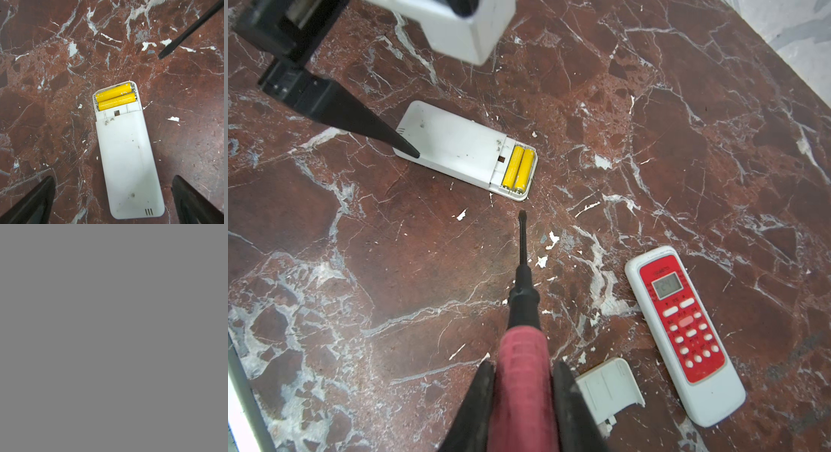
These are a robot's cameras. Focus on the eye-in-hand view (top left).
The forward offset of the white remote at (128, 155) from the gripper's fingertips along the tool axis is 3.4cm.
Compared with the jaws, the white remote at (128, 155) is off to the right.
